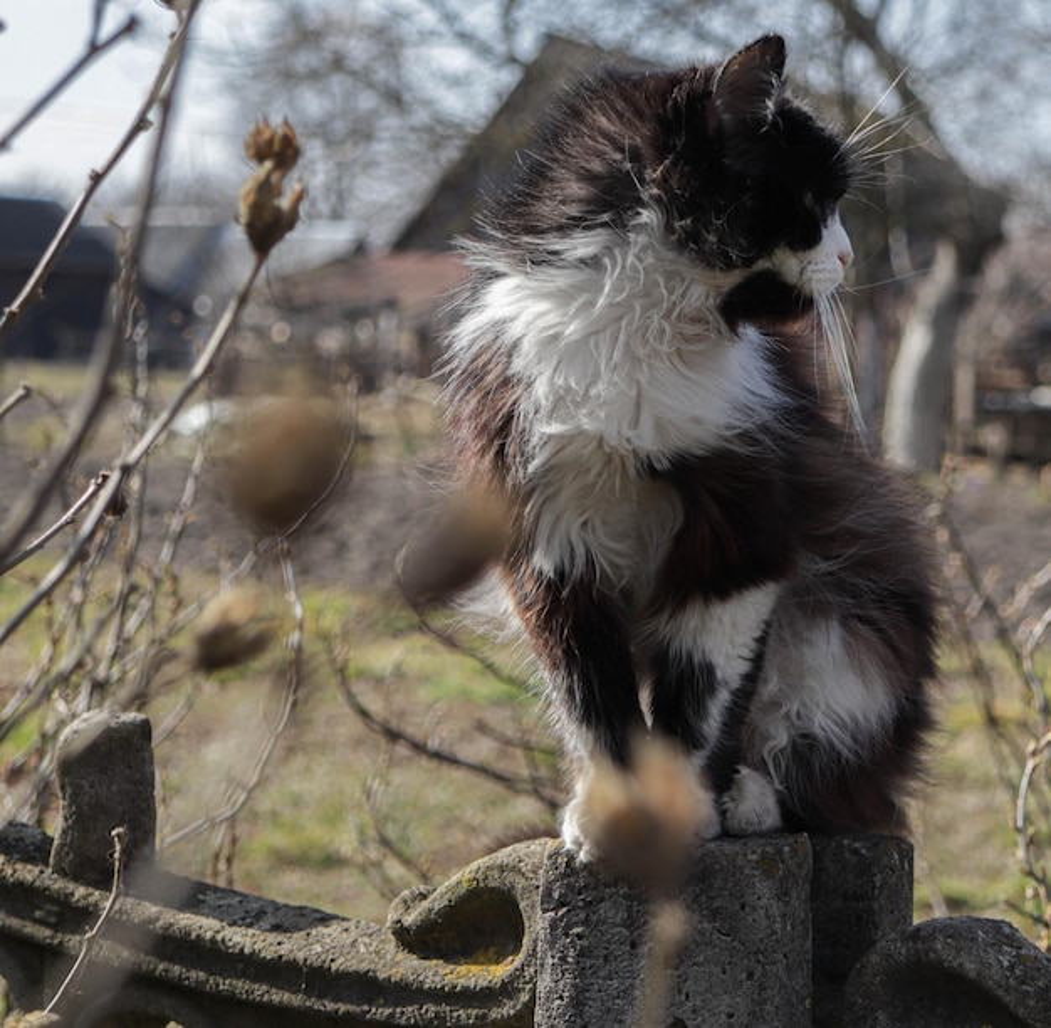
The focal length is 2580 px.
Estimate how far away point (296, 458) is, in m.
0.737
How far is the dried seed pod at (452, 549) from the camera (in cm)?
91.4
